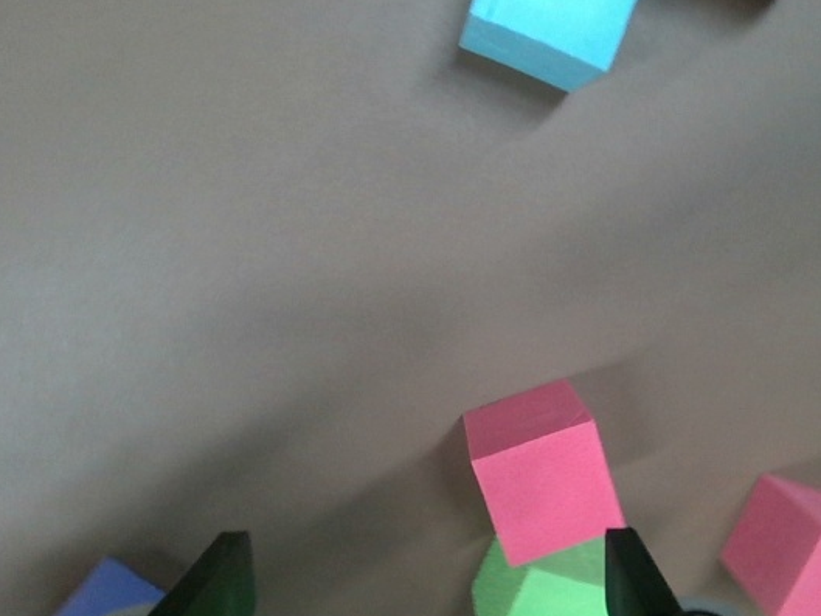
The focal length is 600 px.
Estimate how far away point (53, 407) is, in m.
0.306
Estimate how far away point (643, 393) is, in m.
0.334
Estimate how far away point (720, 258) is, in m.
0.318
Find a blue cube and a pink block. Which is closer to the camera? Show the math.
Blue cube: at (553, 5), depth ≈ 23.1 cm
Pink block: at (536, 452), depth ≈ 27.4 cm
Depths: 23.1 < 27.4
Answer: blue cube
